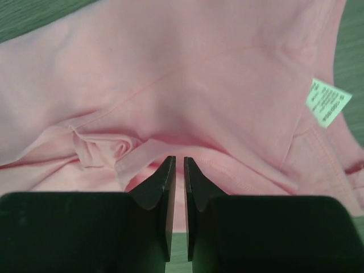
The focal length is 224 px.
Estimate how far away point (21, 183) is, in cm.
24.9
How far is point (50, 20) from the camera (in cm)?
19.0
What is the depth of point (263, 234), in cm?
3.1
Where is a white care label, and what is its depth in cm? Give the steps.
Pixel: (328, 101)
Edges: (317, 120), (333, 86)
Span in the image = √((333 - 317)² + (120 - 86)²) = 38 px
Actual span ≈ 2.8 cm
Depth = focal length · actual span / span in the image = 224 · 2.8 / 38 = 16.5 cm
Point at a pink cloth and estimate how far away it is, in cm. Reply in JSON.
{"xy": [199, 68], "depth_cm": 18.4}
